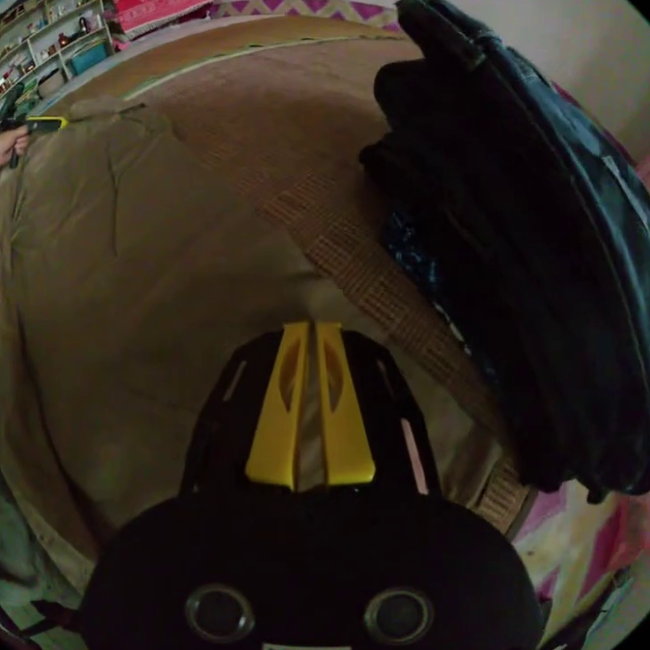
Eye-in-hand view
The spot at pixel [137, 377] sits 180 mm from the camera.
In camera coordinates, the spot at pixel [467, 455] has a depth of 192 mm.
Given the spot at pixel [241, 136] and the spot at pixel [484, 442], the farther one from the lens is the spot at pixel [241, 136].
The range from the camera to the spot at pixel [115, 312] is 195 mm.
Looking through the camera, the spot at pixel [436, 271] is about 225 mm away.
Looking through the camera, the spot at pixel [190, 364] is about 190 mm away.
